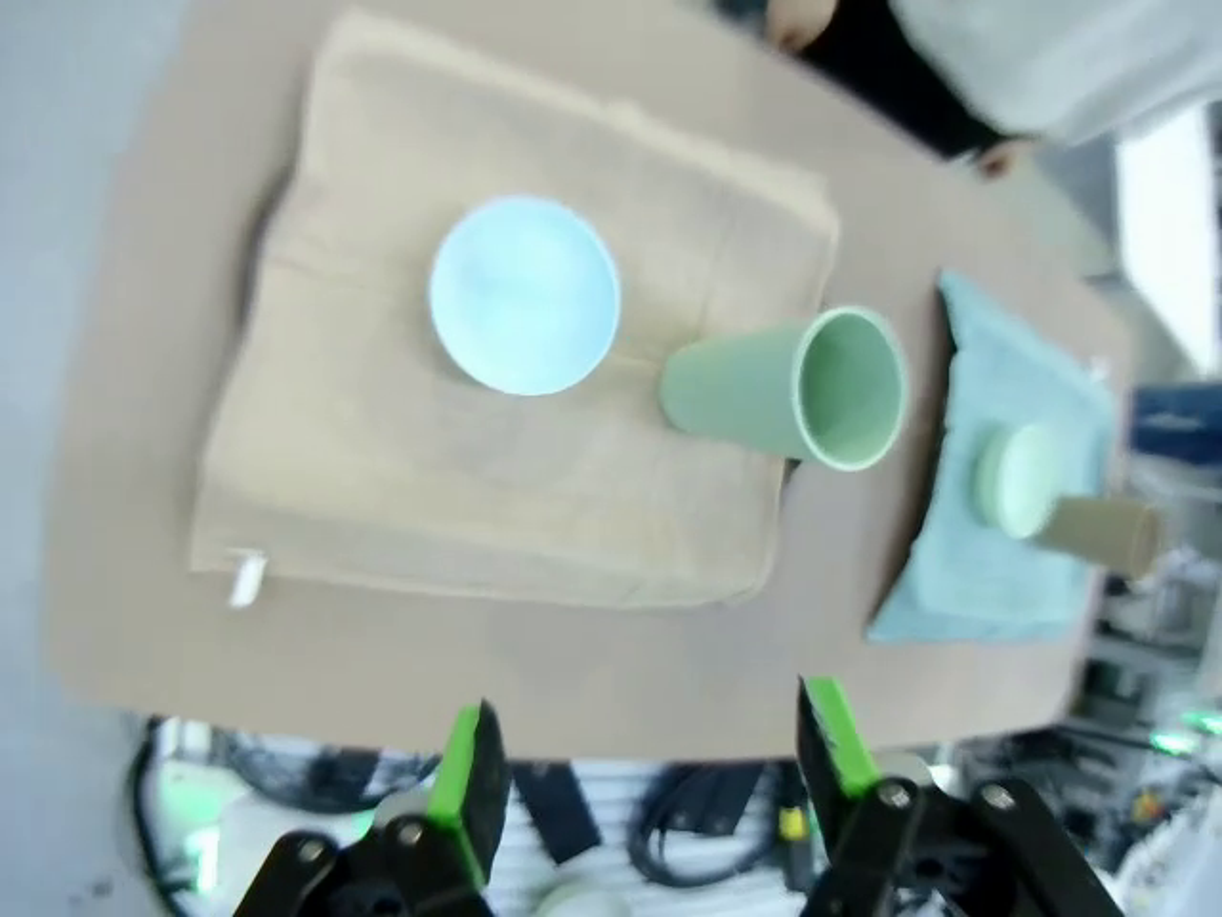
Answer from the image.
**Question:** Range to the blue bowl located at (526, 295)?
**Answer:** About 412 millimeters

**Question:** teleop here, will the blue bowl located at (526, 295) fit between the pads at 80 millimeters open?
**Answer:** No

